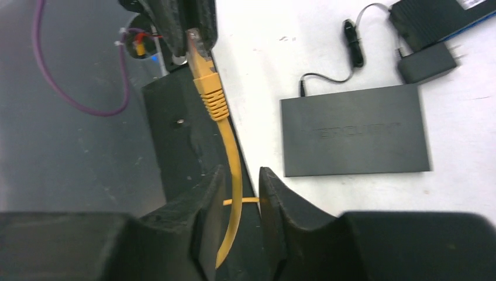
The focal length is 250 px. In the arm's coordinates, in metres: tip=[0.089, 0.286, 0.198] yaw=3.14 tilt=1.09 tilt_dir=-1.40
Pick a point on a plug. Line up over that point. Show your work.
Plug: at (429, 64)
Where the gripper would land: (240, 171)
Gap right in the image: about 0.166 m
Gap up in the image: about 0.127 m
Image right, in the arm's axes = (cos(yaw), sin(yaw)) = (cos(3.14), sin(3.14)) = (-1.000, 0.002)
Image up, in the arm's axes = (-sin(yaw), cos(yaw)) = (-0.002, -1.000)
Move = gap right * image right + gap up * image up = 0.166 * (-1.000, 0.002) + 0.127 * (-0.002, -1.000) = (-0.166, -0.127) m
Goal = tip + move = (0.089, 0.286) + (-0.166, -0.127) = (-0.077, 0.159) m
Distance to move = sqrt((-0.166)^2 + (-0.127)^2) = 0.209 m
Lined up to begin with (within 0.02 m)? 0.209 >= 0.02, so no
